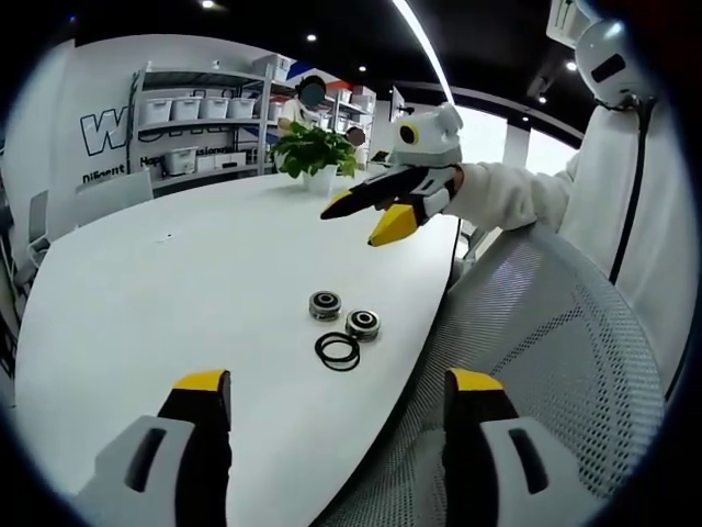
(1) How much farther from the camera is the point at <452, 257> than the point at <411, 288> in millimeters? Leave out the unit.
Solution: 134
(2) Could you work out the distance between the point at <233, 225> and the point at <437, 376> in millimeters? Leave out the unit.
Solution: 561
(3) What's the as-the-crow-flies distance from the point at <452, 257> to the point at <479, 144> in millimeters? Leave out the unit.
Solution: 5458
(4) Which object, the point at <147, 298> or the point at <376, 133>, has more distance to the camera?
Solution: point at <376, 133>
(5) How far into the scene is the point at <233, 225>, counting from the camera in millimeters? Leave out the unit.
Solution: 550
(6) Tell me which of the point at <479, 144> and the point at <437, 376> sits nearer to the lens.
Solution: point at <437, 376>
